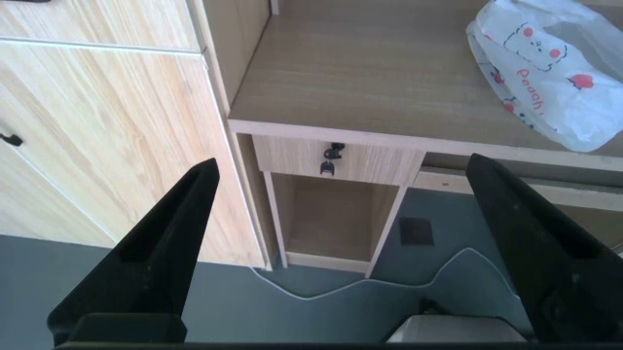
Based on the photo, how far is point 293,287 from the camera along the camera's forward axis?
44.01 inches

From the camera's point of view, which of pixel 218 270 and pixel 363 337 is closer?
pixel 363 337

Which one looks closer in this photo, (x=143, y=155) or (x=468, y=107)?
(x=468, y=107)

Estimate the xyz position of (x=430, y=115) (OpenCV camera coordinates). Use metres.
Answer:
(0.189, -0.103, 0.490)

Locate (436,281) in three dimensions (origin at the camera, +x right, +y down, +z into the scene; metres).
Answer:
(0.445, 0.355, 1.097)

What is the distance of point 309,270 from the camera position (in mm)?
1149

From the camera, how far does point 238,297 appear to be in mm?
1105

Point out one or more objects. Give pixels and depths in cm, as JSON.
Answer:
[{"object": "bag", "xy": [550, 67], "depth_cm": 41.4}]

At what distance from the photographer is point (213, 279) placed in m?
1.15

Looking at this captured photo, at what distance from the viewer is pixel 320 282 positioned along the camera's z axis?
3.684ft

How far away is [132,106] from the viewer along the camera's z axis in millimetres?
492

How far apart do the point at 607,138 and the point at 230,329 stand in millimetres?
1077

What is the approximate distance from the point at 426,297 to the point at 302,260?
0.45 meters

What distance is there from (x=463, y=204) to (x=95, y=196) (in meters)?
1.25

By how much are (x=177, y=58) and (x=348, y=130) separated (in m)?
0.25

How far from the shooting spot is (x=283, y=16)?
25.07 inches

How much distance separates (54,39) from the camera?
403mm

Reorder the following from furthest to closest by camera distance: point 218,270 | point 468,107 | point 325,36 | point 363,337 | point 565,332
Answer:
point 218,270 > point 363,337 > point 325,36 > point 468,107 > point 565,332
